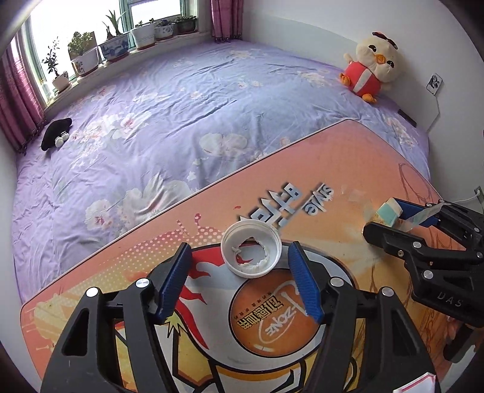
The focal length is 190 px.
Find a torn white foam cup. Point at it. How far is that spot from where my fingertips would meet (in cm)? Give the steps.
Where the fingertips would meet: at (240, 247), depth ≈ 13.1 cm
Torn white foam cup: at (264, 234), depth ≈ 12.6 cm
Ahead = object depth − fingertip depth = 12.6 − 13.1 = -0.5 cm
Right of the fingertips ≈ 1.7 cm
Down from the fingertips ≈ -1.0 cm
Distance = √(ahead² + right² + down²) = √((-0.5)² + 1.7² + (-1.0)²) = 2.0 cm
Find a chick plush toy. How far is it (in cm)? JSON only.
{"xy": [360, 78], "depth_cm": 72.7}
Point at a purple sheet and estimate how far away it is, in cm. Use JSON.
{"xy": [174, 125], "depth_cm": 60.9}
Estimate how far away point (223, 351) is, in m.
0.085
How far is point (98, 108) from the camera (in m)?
0.704
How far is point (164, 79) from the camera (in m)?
0.845
